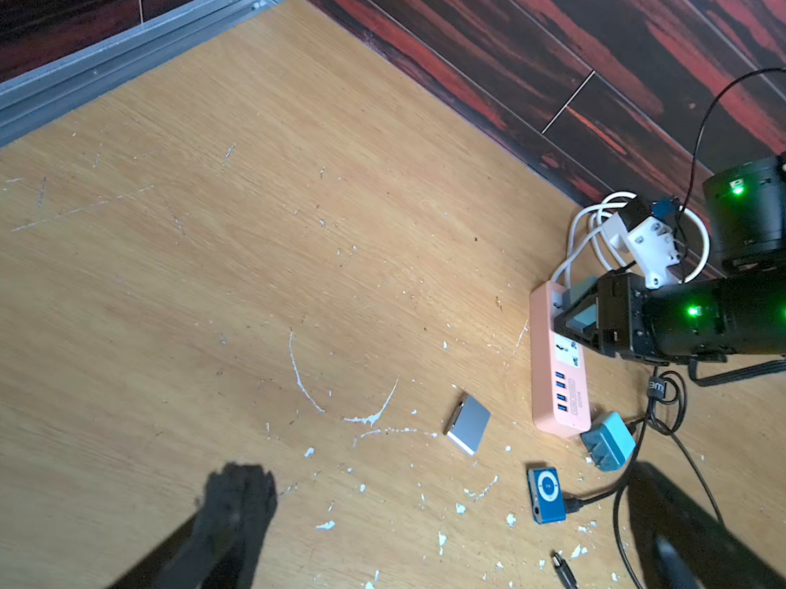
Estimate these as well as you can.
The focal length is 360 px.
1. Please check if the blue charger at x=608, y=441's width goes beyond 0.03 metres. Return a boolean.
true
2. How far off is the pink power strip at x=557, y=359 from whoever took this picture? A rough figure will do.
38 centimetres
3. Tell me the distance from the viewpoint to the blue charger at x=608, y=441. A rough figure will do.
36 centimetres
